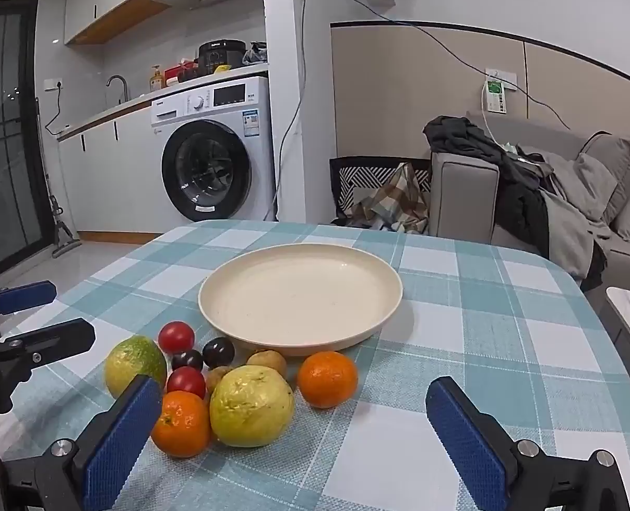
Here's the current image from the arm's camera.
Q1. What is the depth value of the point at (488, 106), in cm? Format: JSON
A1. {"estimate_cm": 129.1}

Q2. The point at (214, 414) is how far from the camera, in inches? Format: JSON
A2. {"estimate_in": 6.0}

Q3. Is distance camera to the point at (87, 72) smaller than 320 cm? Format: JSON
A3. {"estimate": true}

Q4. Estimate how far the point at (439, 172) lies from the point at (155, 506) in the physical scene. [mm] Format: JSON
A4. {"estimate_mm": 1016}

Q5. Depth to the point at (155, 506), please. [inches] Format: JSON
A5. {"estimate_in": 4.8}

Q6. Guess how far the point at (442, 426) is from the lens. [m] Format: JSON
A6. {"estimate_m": 0.090}

